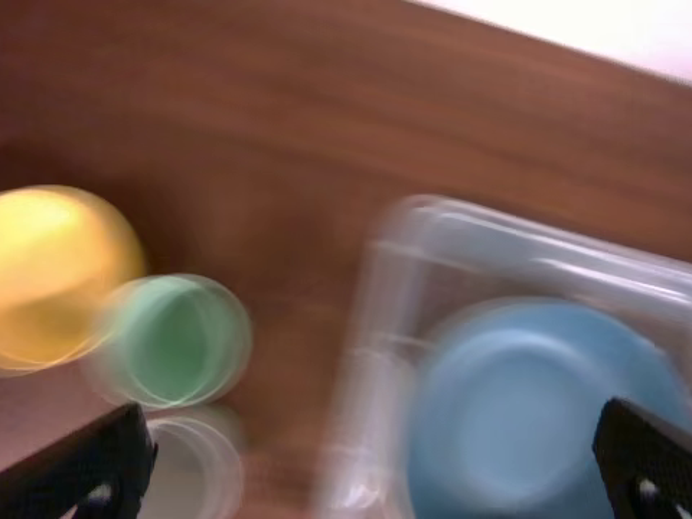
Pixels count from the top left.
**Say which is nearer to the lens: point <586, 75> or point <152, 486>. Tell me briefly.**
That would be point <152, 486>.

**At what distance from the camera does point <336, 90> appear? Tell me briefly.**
Depth: 38.7 centimetres.

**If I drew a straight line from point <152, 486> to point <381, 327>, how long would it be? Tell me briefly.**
That's roughly 19.3 centimetres.

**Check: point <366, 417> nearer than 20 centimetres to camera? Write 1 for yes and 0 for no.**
0

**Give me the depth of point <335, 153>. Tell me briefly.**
Somewhere near 38.3 centimetres.

